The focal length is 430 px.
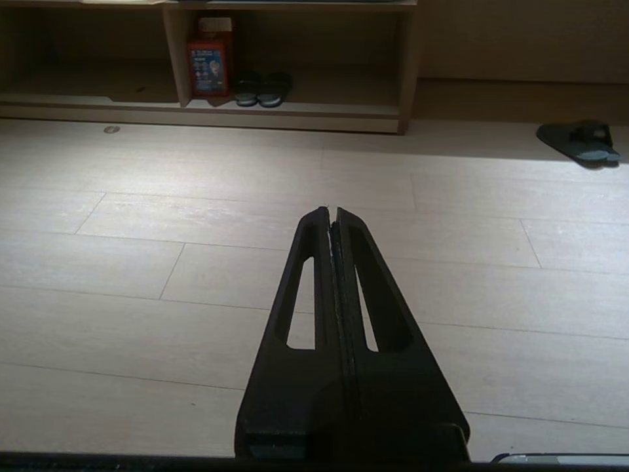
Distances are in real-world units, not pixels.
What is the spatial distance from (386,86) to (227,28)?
659 millimetres

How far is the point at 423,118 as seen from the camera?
1661 millimetres

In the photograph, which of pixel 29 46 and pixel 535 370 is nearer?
pixel 535 370

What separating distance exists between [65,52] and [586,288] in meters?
2.286

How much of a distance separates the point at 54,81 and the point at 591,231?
2037 mm

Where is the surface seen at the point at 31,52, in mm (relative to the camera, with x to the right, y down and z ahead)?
(-1255, -814, 1817)

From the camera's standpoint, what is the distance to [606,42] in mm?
1797

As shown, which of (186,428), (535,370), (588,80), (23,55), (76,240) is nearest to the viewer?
(186,428)

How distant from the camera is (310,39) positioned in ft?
6.078

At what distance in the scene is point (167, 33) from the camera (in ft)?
4.549

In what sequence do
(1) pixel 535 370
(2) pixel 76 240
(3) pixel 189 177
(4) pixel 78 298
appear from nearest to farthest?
(1) pixel 535 370 < (4) pixel 78 298 < (2) pixel 76 240 < (3) pixel 189 177

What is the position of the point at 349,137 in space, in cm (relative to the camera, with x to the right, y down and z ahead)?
(12.4, -35.7, 155.5)

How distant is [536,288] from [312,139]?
0.875 metres

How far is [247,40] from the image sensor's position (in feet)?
6.139

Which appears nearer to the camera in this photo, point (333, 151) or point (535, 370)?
point (535, 370)

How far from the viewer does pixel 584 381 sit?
2.772 ft

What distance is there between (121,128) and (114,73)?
40.7 centimetres

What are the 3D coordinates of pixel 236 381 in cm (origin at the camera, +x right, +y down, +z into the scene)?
(-15.3, 28.3, 81.7)

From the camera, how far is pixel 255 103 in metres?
1.577

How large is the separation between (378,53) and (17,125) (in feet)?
4.947

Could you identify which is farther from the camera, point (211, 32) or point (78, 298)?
point (211, 32)

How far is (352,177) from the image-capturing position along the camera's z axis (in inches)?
53.57

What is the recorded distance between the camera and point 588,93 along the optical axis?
6.055ft
